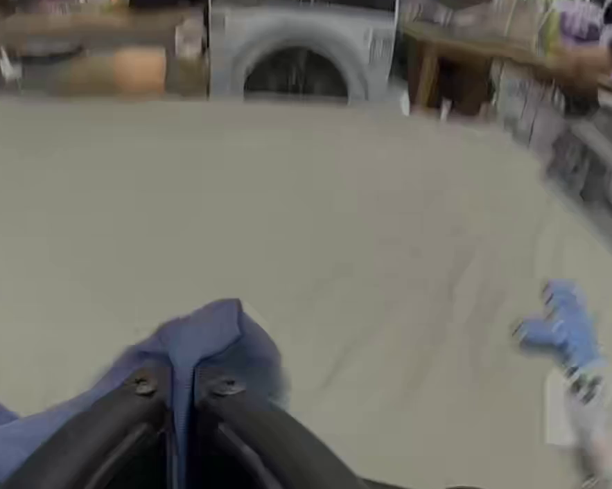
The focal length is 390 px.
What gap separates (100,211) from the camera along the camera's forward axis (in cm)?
50.4

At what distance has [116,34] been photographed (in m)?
0.924

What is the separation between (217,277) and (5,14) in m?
1.339

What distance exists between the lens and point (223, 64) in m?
1.155

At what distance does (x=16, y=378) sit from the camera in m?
0.291

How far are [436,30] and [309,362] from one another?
1098 mm

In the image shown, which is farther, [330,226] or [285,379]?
[330,226]

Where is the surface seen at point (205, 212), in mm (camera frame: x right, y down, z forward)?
(-140, -45, 541)

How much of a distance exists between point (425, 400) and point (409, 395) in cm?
1.8

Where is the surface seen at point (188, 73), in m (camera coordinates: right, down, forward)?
(-0.373, -0.577, 1.194)

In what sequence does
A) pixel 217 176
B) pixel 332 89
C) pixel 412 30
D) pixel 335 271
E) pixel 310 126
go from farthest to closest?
pixel 332 89 > pixel 412 30 > pixel 310 126 > pixel 217 176 > pixel 335 271

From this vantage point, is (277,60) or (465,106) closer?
(277,60)

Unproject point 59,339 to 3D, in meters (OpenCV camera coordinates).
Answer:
(-0.240, 0.105, 0.338)

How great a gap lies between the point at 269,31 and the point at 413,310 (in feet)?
3.220

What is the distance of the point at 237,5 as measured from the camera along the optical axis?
103.4cm

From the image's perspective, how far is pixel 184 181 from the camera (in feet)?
1.959

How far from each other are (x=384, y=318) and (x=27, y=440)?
36.5 cm

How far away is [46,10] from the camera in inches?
37.92

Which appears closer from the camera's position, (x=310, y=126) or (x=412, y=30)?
(x=310, y=126)

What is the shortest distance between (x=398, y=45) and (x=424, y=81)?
15.0 centimetres

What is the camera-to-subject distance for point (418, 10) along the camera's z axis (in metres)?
1.154

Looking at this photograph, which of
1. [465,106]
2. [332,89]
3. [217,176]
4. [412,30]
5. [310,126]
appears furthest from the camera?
[465,106]

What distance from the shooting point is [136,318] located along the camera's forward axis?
0.381 meters
